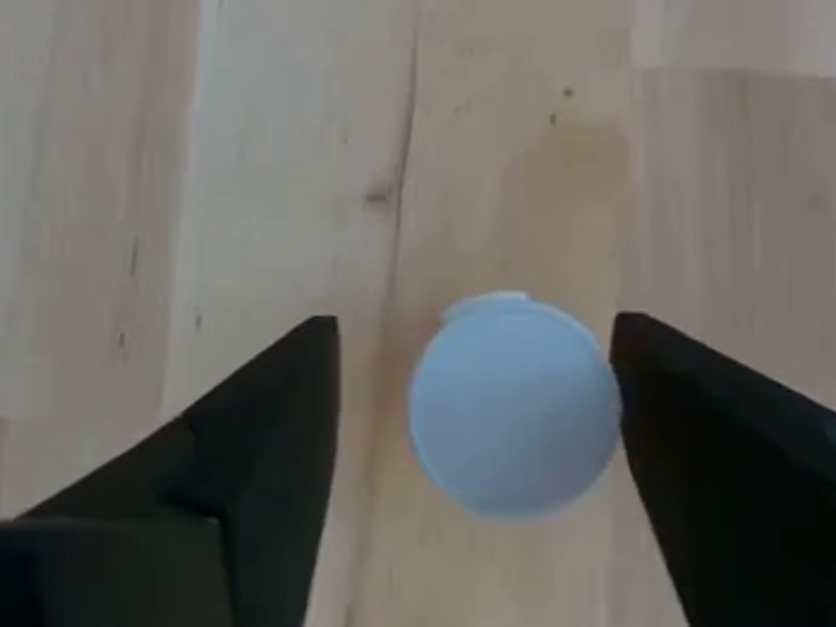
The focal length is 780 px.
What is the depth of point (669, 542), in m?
0.090
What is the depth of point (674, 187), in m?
0.156
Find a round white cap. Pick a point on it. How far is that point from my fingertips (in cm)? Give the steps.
Where the fingertips would meet: at (494, 361), depth ≈ 10.9 cm
Round white cap: at (513, 405), depth ≈ 9.2 cm
Forward = object depth - fingertip depth = 9.2 - 10.9 = -1.7 cm
Right of the fingertips ≈ 0.1 cm
Down from the fingertips ≈ 0.2 cm
Straight-line distance = √(forward² + right² + down²) = √((-1.7)² + 0.1² + 0.2²) = 1.7 cm
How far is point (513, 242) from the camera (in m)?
0.155
